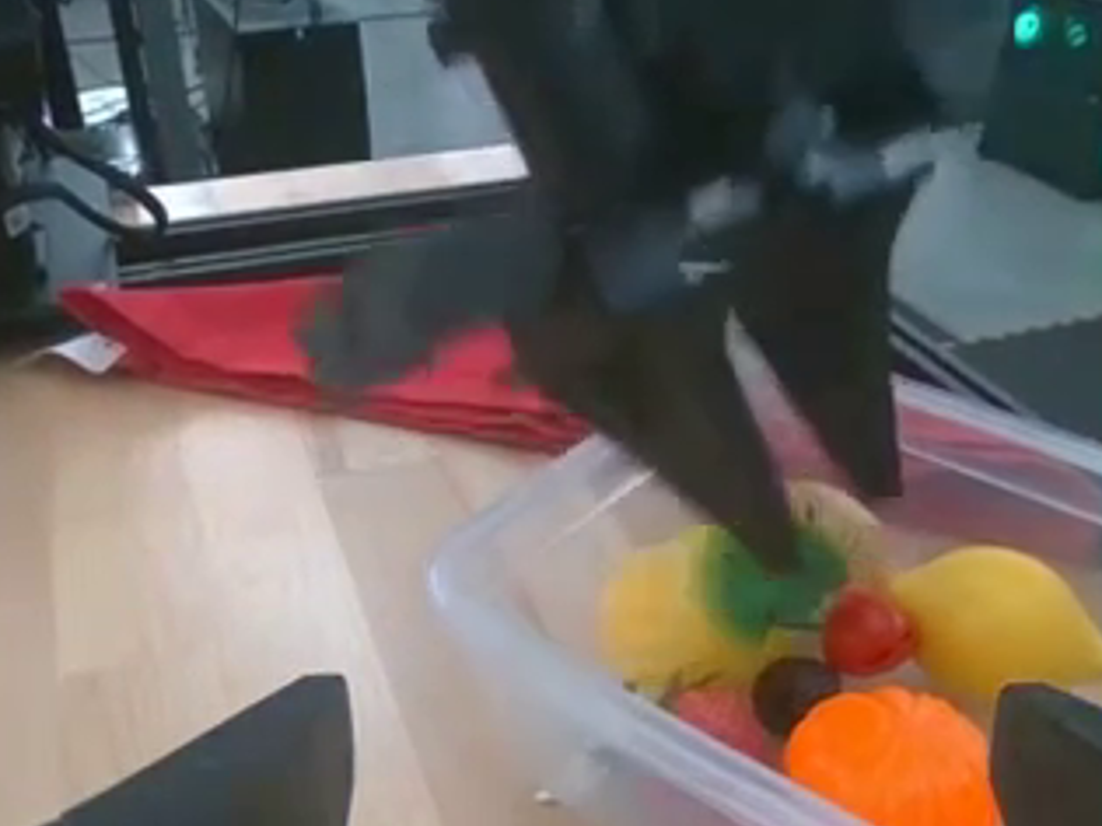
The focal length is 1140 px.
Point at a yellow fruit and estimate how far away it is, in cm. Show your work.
Pixel: (1005, 631)
Edge pixels: (917, 656), (1074, 598)
Span in pixels = √((1074 − 917)² + (656 − 598)²) = 167 px
Actual span ≈ 4.7 cm
Distance from the camera = focal length × actual span ÷ span in pixels = 1140 × 4.7 ÷ 167 = 32.1 cm
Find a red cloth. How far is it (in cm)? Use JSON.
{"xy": [204, 337], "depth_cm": 49.0}
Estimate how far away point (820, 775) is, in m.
0.271
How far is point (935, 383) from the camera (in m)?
0.462
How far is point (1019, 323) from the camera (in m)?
2.404
